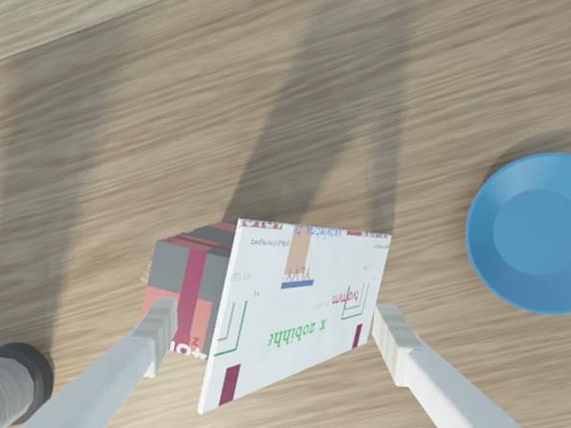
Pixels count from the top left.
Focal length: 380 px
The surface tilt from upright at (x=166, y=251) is 90 deg.
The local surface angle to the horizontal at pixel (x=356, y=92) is 0 deg.
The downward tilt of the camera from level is 86 deg.
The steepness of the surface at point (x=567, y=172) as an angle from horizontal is 33 deg.
